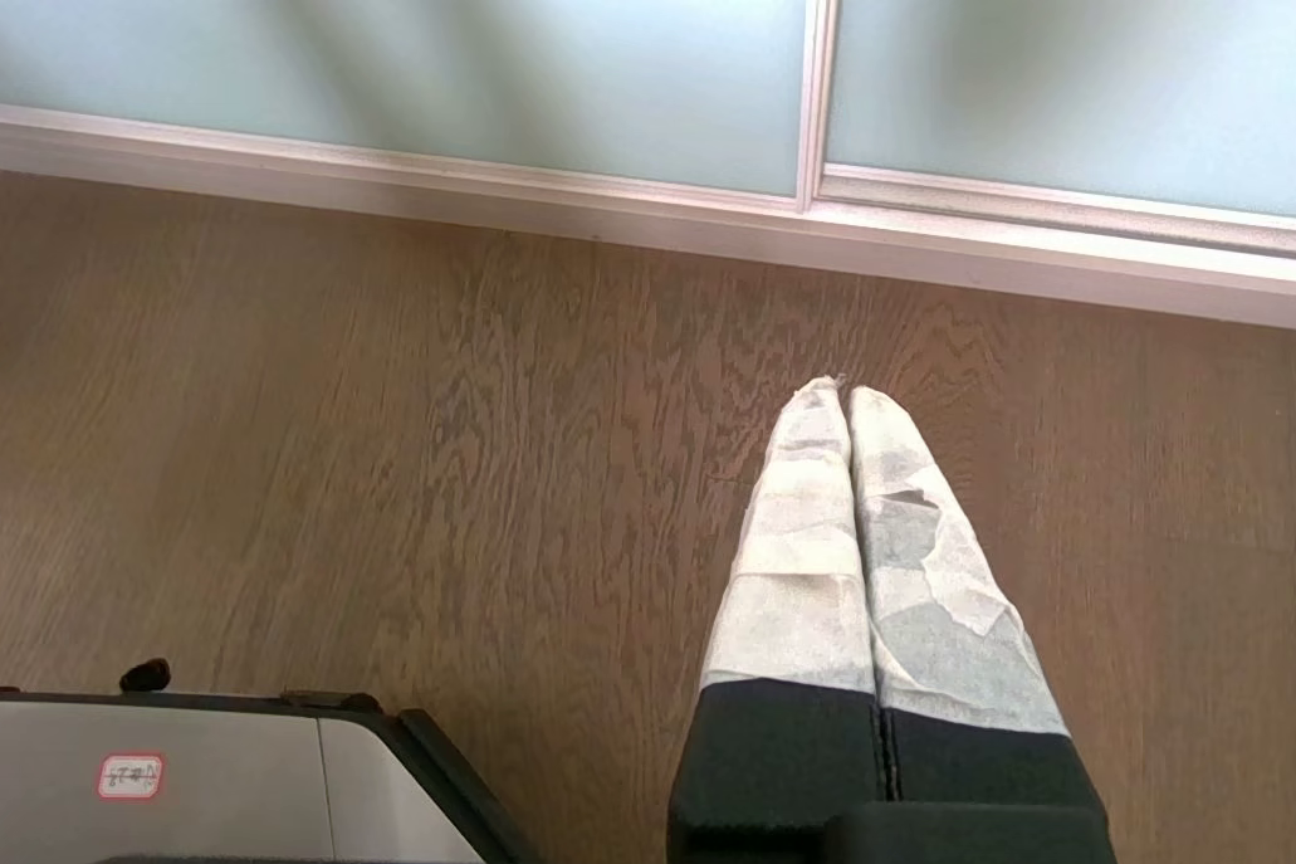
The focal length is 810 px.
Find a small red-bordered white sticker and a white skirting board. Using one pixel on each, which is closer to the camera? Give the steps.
Small red-bordered white sticker: pixel (135, 769), depth ≈ 42.4 cm
White skirting board: pixel (1050, 262), depth ≈ 73.7 cm
Compare the depths: 42.4 < 73.7
Answer: small red-bordered white sticker
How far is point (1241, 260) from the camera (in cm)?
70.2
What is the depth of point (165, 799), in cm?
42.2
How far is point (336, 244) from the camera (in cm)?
80.0
